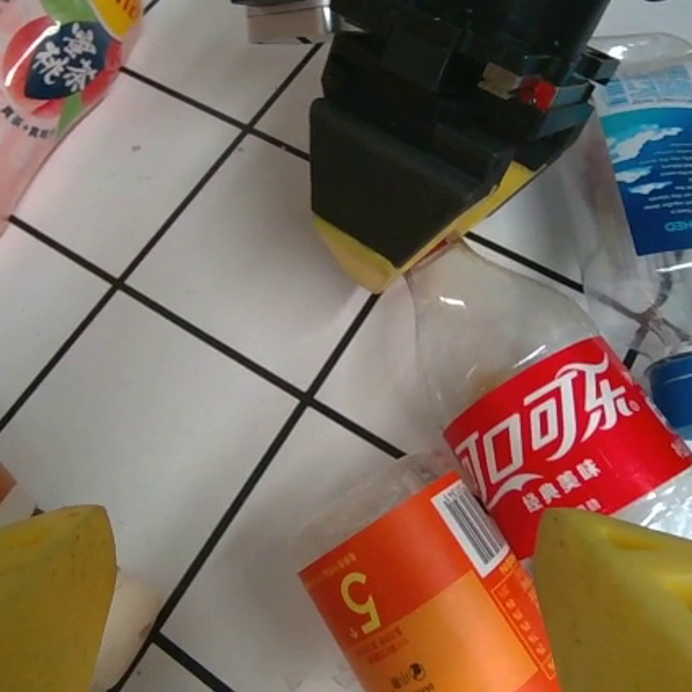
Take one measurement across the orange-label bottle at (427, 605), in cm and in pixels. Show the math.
Real size ~ 5.5 cm
Opposite edges: (343, 655), (513, 555)
Size in pixels = sqrt((513 - 343)**2 + (655 - 555)**2) = 197 px
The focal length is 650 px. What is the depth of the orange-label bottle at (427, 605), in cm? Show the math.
Depth = focal length * real size / size in pixels = 650 * 5.5 / 197 = 18.1 cm
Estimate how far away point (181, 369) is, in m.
0.266
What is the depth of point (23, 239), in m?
0.299
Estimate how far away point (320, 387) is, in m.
0.258
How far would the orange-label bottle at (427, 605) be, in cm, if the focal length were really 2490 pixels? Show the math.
Depth = focal length * real size / size in pixels = 2490 * 5.5 / 197 = 69.5 cm
